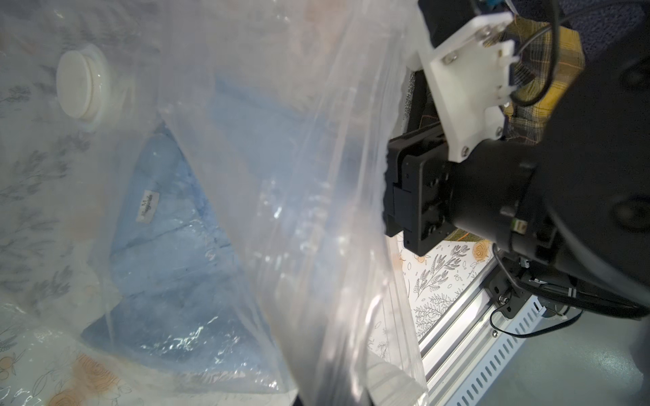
Could you estimate how far the spot at pixel column 316, row 325 is from the camera?
=> 21.6 cm
From the camera, how far is the spot at pixel column 406, row 166?
=> 13.2 cm
How far away does the spot at pixel column 99, row 38 sit from the point where this was shot?
=> 25.4 cm
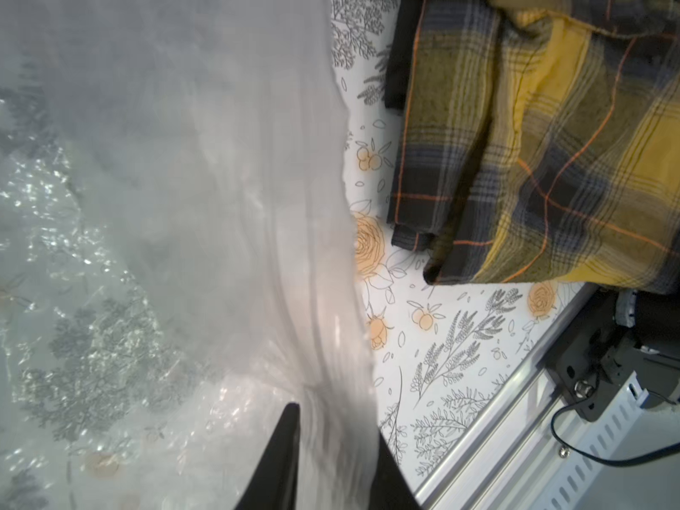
Could you estimate how far the spot at pixel column 291, row 445 is from the camera?
=> 7.4 cm
From the camera, how far is the spot at pixel column 499, row 408?
=> 23.0 cm
How far away does the spot at pixel column 226, row 76 sit from the point where this was shot?
=> 15.3 cm
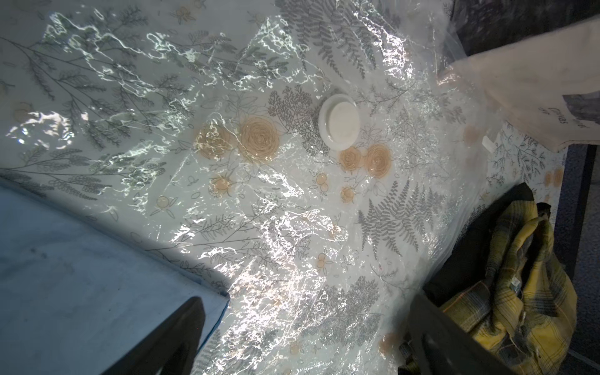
Could you estimate how far the spot at pixel column 231, row 136 is from the camera?
=> 19.8 cm
From the camera, how far is the spot at pixel column 462, row 40?
=> 29.8 cm
How far away does the spot at pixel column 267, row 354 sit from the point where this was shot?
=> 23.2 cm
